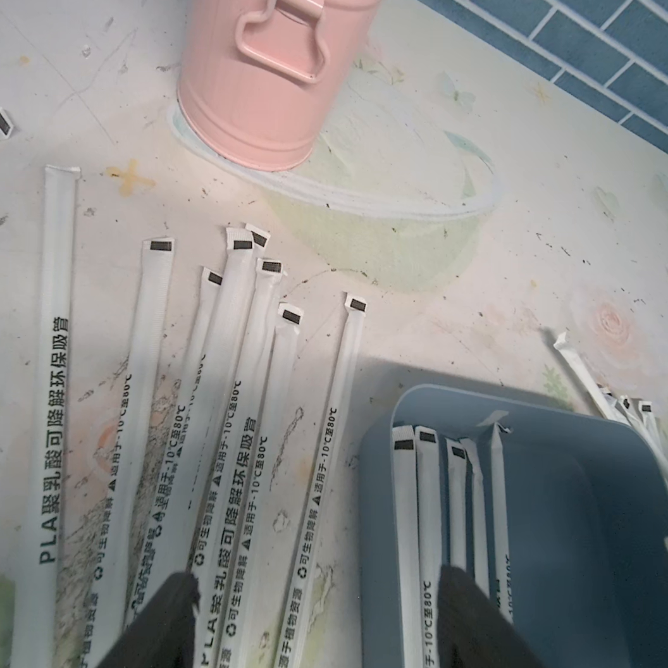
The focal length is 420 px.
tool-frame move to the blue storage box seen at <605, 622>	right 16.5 cm, down 15.7 cm and forward 8.4 cm
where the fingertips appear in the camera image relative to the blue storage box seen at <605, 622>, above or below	above
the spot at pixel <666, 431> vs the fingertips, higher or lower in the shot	higher
